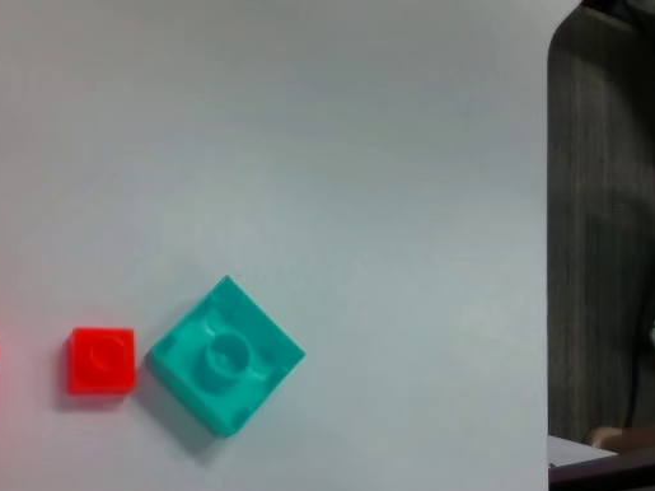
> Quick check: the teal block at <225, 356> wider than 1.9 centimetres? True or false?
true
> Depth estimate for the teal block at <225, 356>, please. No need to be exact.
It's roughly 22 centimetres from the lens.
